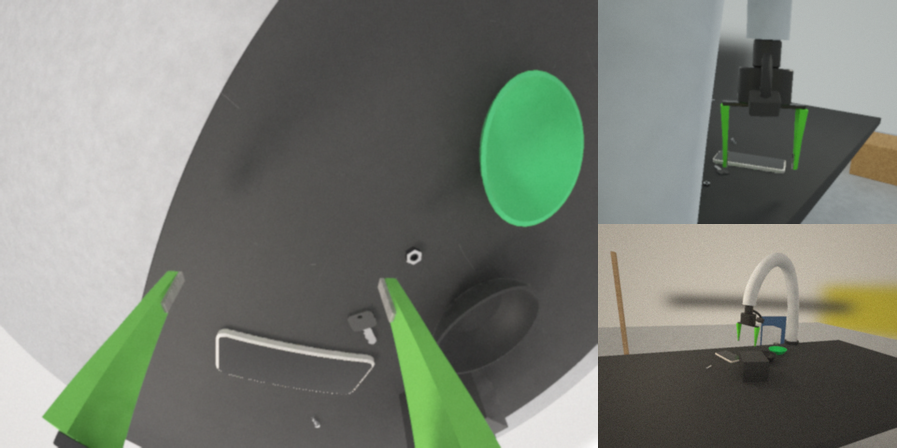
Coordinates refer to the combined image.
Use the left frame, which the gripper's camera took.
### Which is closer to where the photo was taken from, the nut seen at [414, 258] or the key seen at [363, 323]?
The nut.

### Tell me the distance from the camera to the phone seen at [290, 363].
212 millimeters.

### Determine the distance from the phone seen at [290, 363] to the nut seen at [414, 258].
140 millimeters.

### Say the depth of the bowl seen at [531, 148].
119 millimeters.

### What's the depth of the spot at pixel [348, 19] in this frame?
105 millimeters.

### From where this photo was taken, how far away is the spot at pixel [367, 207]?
151 millimeters.

